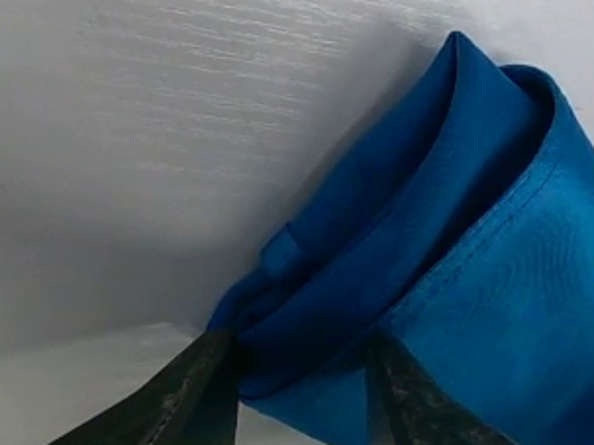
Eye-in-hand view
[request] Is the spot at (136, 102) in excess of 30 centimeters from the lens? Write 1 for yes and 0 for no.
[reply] 0
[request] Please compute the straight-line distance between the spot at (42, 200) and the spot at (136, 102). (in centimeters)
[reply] Looks like 2.3 centimeters.
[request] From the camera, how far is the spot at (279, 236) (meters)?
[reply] I'd estimate 0.153 meters.
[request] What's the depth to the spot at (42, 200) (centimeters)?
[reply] 13.3 centimeters, roughly.
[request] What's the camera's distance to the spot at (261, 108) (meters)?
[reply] The depth is 0.141 meters.
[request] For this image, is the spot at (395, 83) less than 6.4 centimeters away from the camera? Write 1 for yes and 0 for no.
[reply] 0
